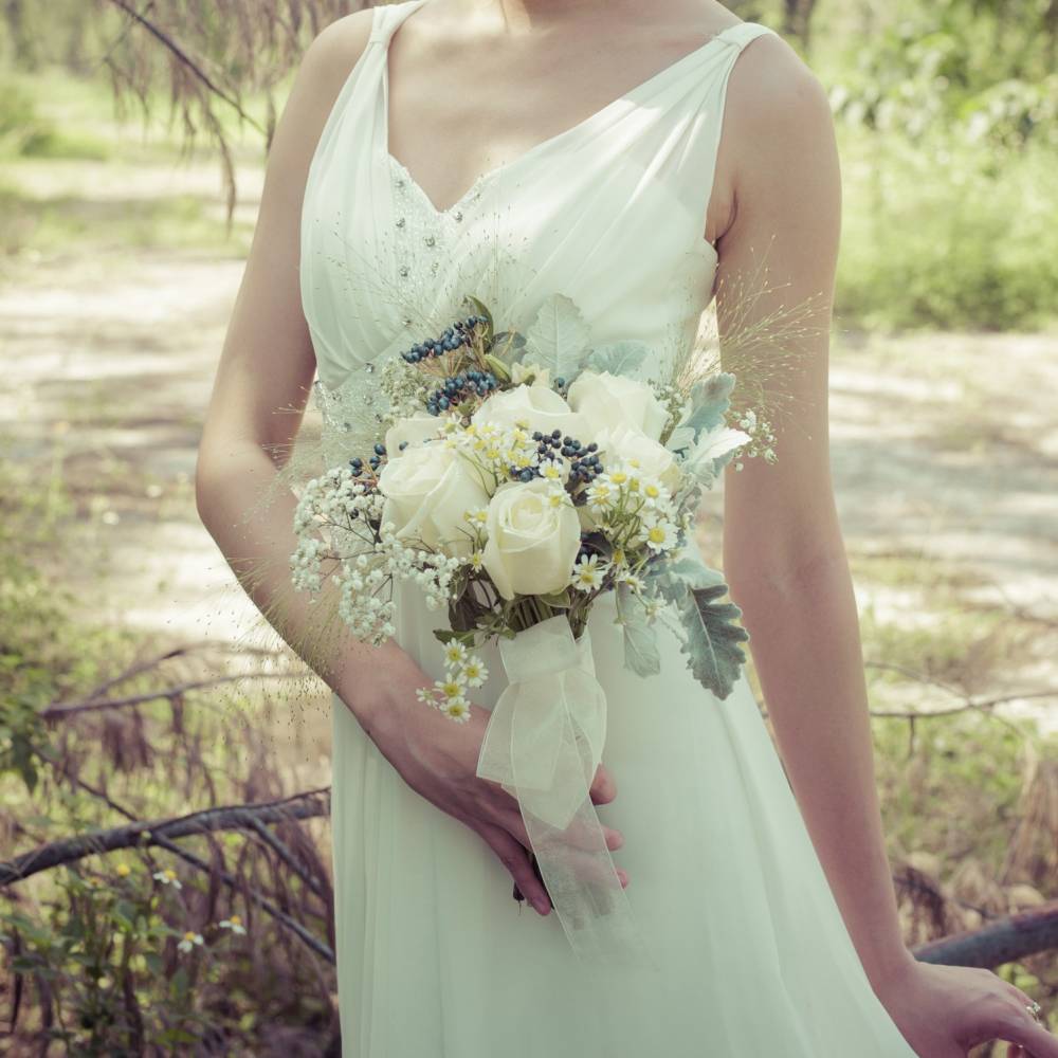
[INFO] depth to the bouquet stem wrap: 1.19 m.
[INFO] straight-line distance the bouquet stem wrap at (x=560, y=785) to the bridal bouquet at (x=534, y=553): 0.14 m.
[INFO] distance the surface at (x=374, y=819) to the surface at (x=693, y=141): 0.45 m.
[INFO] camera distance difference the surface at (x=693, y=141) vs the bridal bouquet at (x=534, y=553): 0.20 m.
